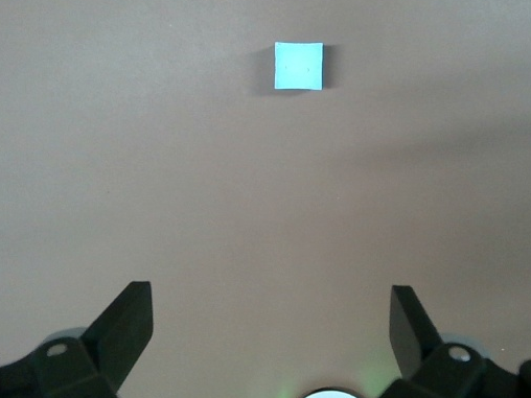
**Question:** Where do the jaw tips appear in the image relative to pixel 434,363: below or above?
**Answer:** Above

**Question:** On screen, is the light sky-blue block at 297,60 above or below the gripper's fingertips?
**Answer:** Above

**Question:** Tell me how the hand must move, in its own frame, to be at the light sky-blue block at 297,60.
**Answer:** Right by 0.4 inches, then up by 6.1 inches, then forward by 15.2 inches

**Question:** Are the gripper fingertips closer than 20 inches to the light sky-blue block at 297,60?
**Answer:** Yes

